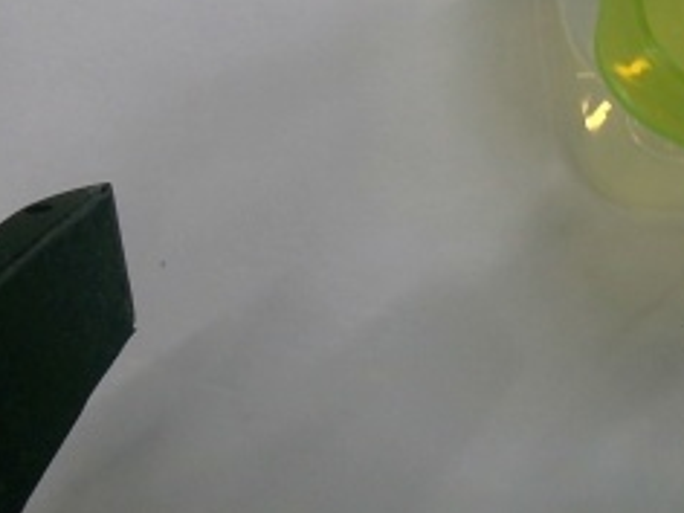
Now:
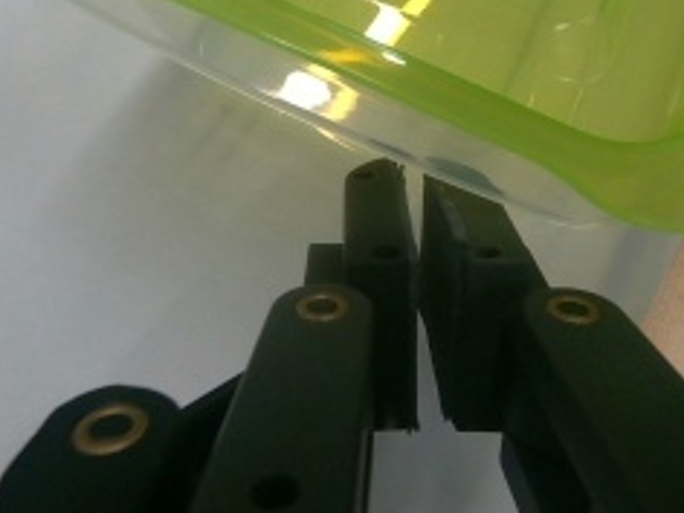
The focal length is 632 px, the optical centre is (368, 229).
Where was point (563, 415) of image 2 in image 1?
on the gripper
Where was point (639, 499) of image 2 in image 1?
on the gripper
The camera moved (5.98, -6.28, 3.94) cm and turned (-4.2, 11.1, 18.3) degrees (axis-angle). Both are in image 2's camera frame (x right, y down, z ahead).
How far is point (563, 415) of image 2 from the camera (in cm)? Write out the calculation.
Match in image 1: it moves with the camera, so can't triangulate
Estimated depth ≈ 6.3 cm
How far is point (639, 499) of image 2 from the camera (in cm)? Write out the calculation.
Match in image 1: it moves with the camera, so can't triangulate
Estimated depth ≈ 5.0 cm
